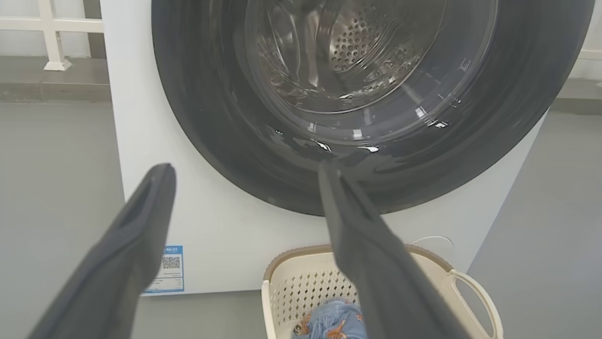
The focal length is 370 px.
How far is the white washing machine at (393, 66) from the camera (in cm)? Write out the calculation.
True size ≈ 54.1 cm
Endpoints: (109, 66), (571, 66)
Size in pixels = 571 - 109 = 462 px
Distance from the camera = focal length · true size / size in pixels = 370 · 54.1 / 462 = 43.3 cm
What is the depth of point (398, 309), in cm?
6.4
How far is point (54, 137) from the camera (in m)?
1.04
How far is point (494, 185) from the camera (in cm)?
58.8
